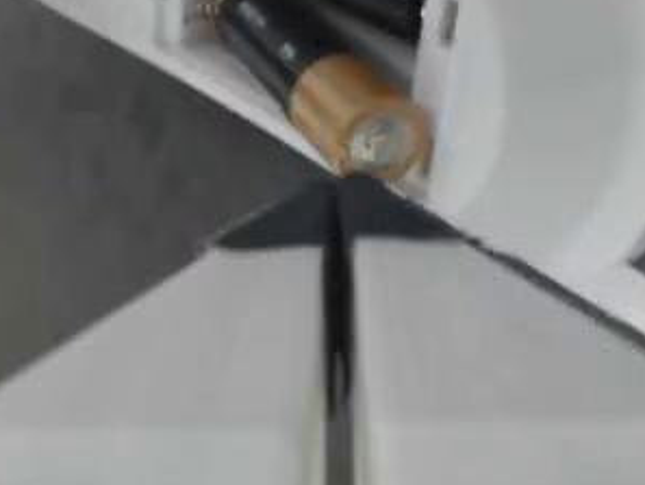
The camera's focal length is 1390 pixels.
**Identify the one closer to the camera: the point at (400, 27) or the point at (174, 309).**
The point at (174, 309) is in front.

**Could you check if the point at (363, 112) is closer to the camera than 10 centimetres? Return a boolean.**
False

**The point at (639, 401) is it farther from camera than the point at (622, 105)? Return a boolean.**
False

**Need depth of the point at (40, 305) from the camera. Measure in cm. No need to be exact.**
Its depth is about 33 centimetres.

